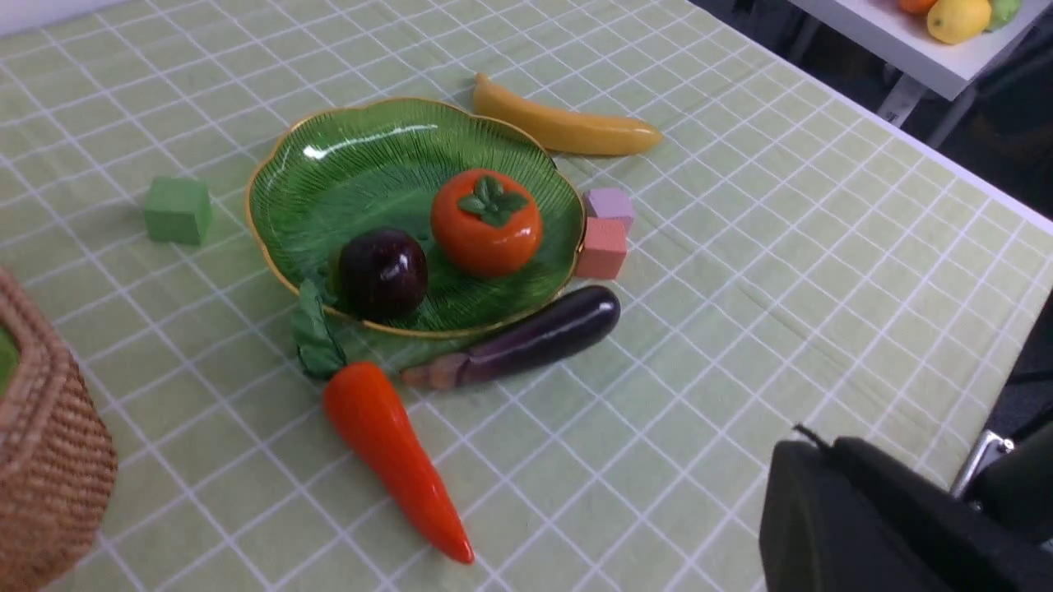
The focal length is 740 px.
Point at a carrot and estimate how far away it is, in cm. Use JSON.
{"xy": [364, 408], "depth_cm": 43.3}
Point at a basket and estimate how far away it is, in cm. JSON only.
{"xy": [56, 446], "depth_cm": 33.5}
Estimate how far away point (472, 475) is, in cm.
46.5
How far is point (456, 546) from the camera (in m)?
0.417
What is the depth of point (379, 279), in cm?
46.7
